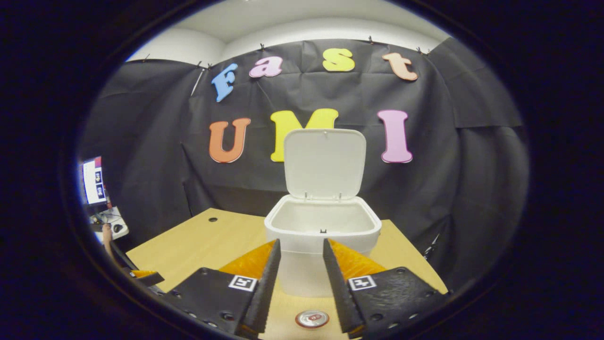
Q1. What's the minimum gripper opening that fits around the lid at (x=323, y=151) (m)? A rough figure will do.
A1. 0.20 metres.

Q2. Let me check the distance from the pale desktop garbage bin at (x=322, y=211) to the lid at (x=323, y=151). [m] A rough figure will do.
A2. 0.18 metres.

